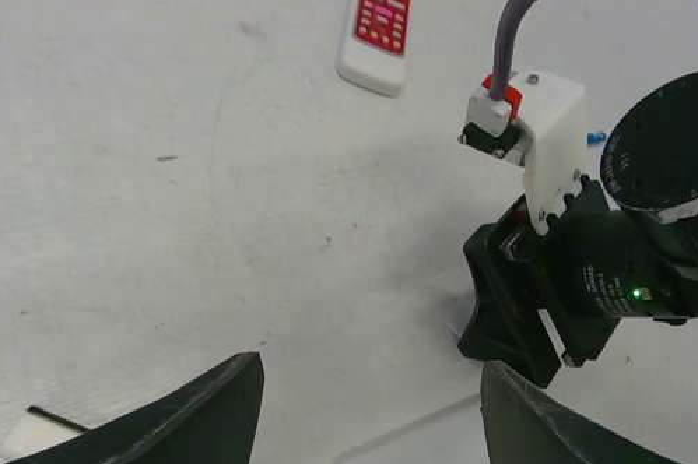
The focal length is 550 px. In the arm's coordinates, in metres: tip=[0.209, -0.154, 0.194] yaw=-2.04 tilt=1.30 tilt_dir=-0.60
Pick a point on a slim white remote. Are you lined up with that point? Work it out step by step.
Slim white remote: at (376, 27)
Going straight down, the gripper lands at: (246, 449)
Gap right in the image ≈ 0.061 m
Gap up in the image ≈ 0.320 m
Image right, in the arm's axes = (cos(yaw), sin(yaw)) = (cos(-2.04), sin(-2.04)) = (-0.452, -0.892)
Image up, in the arm's axes = (-sin(yaw), cos(yaw)) = (0.892, -0.452)
Move = gap right · image right + gap up · image up = 0.061 · (-0.452, -0.892) + 0.320 · (0.892, -0.452) = (0.258, -0.199) m
Goal = tip + move = (0.209, -0.154) + (0.258, -0.199) = (0.467, -0.353) m
Length of the move = √(0.258² + (-0.199)²) = 0.326 m
Lined up (within 0.02 m)? 0.326 ≥ 0.02, so no
